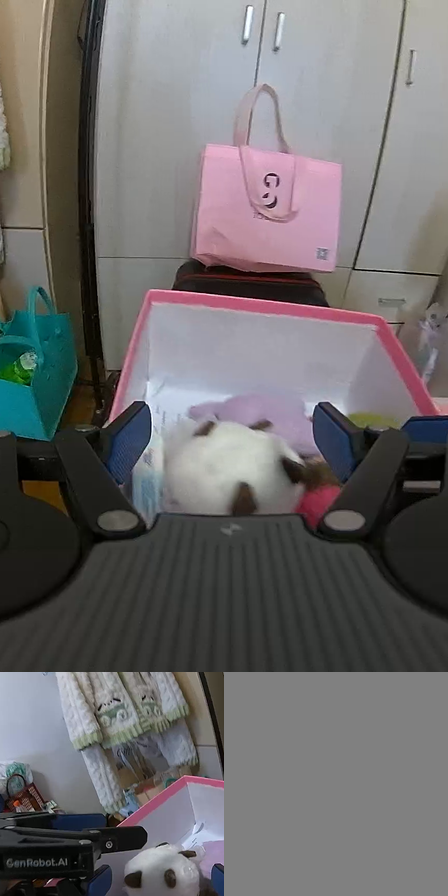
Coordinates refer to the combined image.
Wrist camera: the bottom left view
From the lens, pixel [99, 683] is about 83.0 centimeters away.
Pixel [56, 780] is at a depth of 143.4 centimeters.
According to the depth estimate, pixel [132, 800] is 124.0 centimeters from the camera.
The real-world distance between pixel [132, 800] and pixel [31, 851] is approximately 115.4 centimeters.
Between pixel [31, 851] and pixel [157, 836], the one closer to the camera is pixel [31, 851].
